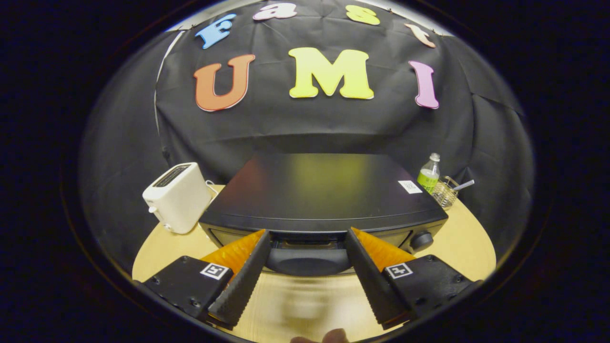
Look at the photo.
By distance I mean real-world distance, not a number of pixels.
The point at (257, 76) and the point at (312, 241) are 65.0 centimetres apart.
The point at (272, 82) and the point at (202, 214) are 56.9 centimetres apart.
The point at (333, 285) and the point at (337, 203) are 18.7 centimetres apart.
